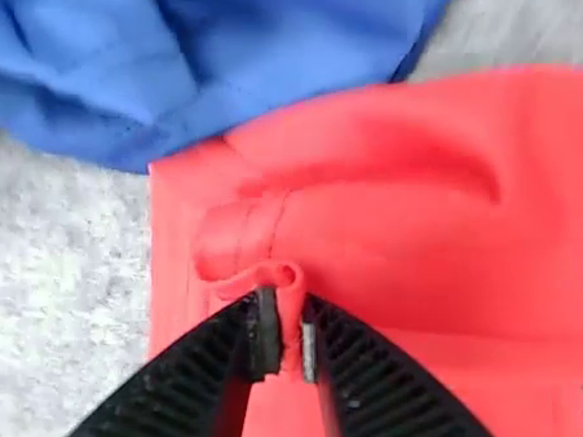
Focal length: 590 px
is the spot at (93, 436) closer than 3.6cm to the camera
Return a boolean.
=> false
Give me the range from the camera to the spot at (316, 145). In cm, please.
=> 13.9cm
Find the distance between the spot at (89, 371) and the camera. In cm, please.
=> 18.7cm
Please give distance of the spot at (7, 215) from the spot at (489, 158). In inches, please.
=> 5.0in
